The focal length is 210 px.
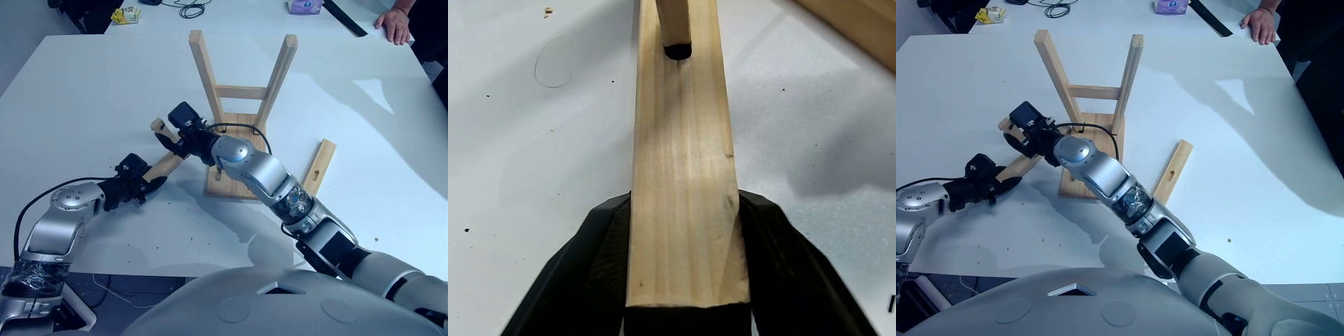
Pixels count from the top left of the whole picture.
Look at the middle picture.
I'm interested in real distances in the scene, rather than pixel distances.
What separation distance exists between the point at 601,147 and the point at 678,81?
0.06 meters

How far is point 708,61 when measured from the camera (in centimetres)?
10.3

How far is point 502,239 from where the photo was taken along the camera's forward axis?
0.11 meters

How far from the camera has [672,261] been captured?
2.74 inches

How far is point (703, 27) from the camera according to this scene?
0.11m

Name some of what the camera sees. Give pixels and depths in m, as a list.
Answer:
- leg (682, 177): 0.082 m

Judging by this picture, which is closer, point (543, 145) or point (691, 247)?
point (691, 247)

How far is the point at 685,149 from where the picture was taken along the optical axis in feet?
0.29

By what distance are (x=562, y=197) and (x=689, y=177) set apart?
71 millimetres

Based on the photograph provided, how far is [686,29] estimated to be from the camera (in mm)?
97

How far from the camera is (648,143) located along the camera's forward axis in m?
0.09

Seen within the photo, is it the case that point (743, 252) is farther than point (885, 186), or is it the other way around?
point (885, 186)

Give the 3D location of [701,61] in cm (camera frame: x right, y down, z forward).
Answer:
(1.4, -5.0, 10.4)

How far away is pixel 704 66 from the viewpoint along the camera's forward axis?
10.2 cm

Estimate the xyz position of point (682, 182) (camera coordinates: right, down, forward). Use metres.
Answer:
(0.004, 0.006, 0.081)

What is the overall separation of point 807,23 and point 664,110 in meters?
0.12

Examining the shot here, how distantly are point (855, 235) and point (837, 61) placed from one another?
0.10 m

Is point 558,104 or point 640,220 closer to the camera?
point 640,220
